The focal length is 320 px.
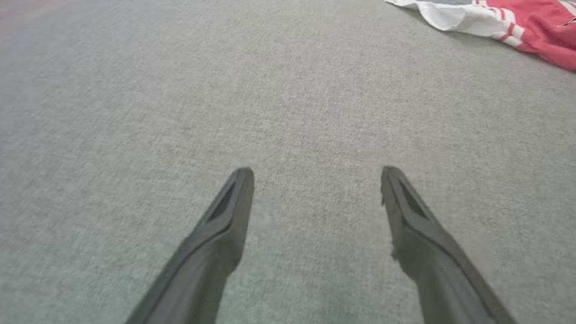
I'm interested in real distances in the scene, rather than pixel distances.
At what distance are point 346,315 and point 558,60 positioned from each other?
10.30 inches

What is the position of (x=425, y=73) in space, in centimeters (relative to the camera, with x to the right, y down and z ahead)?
(9.6, -6.2, 21.8)

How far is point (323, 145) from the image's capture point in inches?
6.71

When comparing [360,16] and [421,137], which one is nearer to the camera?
[421,137]

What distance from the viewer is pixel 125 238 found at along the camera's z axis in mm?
138

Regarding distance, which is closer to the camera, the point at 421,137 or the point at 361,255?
the point at 361,255

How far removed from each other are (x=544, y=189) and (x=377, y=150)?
8.6 centimetres

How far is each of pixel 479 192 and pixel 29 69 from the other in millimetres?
284

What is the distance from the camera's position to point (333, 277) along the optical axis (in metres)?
0.128

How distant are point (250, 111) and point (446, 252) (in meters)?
0.139

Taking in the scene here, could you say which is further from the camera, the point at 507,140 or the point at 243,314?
the point at 507,140

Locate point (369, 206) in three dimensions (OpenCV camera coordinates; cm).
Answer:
(3.7, 2.1, 14.7)

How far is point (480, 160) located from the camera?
0.539ft

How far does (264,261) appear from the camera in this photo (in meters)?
0.132

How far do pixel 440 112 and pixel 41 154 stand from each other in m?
0.218

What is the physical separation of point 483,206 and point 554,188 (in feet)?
0.146

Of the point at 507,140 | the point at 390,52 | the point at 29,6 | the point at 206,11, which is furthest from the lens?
the point at 29,6

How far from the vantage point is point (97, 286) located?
12.7 centimetres

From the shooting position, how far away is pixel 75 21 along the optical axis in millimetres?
278

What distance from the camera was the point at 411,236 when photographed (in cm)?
7.9

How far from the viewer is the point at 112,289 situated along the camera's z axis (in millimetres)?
126

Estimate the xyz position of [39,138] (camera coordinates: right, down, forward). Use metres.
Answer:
(-0.128, -0.012, 0.173)

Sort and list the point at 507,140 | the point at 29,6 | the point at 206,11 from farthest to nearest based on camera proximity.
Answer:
the point at 29,6
the point at 206,11
the point at 507,140
